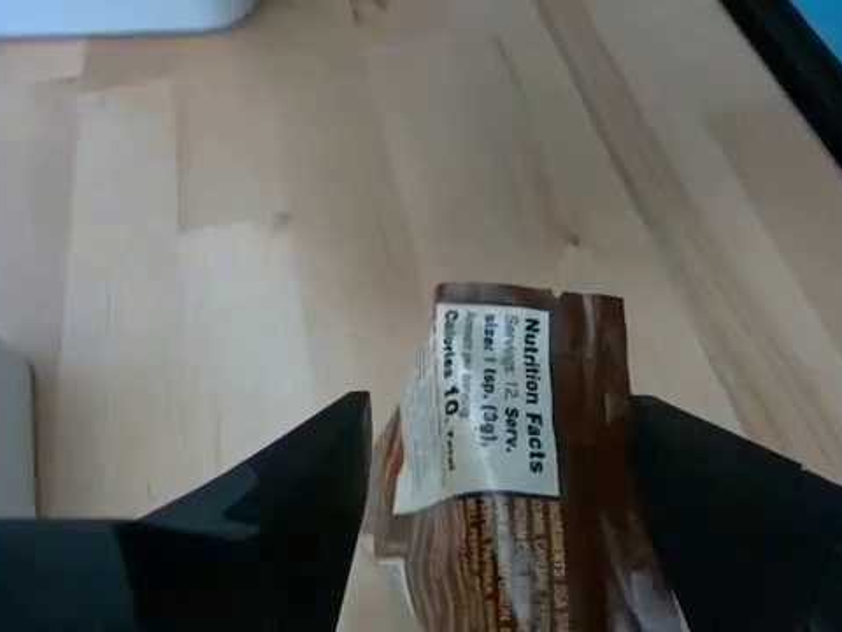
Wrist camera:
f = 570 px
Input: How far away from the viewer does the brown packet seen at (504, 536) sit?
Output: ~9.2 cm
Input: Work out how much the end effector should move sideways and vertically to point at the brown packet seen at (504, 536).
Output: 0.1 cm to the right, 0.9 cm down
